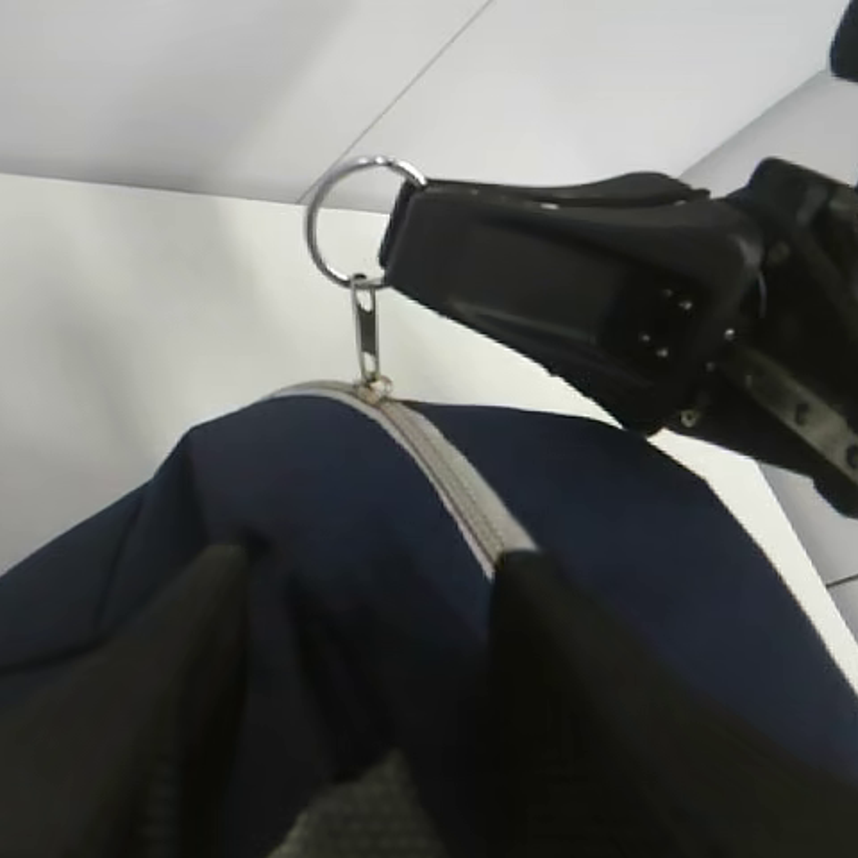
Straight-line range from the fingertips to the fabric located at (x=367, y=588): 1.0 cm.
